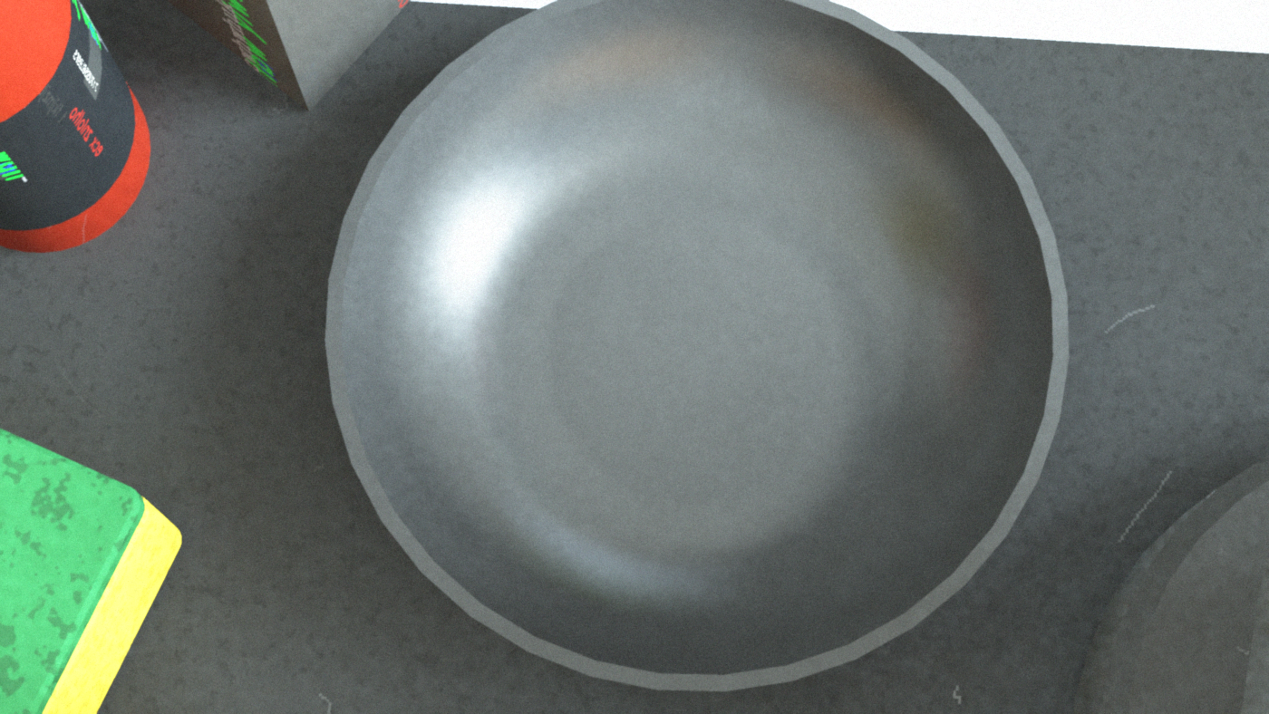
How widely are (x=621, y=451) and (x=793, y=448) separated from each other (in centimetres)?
3.4

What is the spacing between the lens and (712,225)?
0.45 metres

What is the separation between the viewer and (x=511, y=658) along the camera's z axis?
0.43 meters

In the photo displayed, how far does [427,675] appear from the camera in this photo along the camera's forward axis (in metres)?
0.43

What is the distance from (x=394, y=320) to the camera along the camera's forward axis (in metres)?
0.43

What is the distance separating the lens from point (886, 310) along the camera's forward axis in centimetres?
44.6

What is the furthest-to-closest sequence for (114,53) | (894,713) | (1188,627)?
(114,53) > (894,713) > (1188,627)

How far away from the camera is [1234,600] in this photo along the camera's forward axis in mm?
401

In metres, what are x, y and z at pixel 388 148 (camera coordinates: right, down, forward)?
(-0.048, -0.040, 0.427)

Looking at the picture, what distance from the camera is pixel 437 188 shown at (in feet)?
1.44

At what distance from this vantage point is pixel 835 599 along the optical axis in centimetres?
41.9

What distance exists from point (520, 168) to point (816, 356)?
7.1 centimetres

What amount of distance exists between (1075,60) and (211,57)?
18.2 centimetres

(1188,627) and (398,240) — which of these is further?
(398,240)

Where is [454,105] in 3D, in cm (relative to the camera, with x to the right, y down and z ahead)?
(-3.5, -4.9, 43.4)

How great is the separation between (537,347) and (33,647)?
115mm
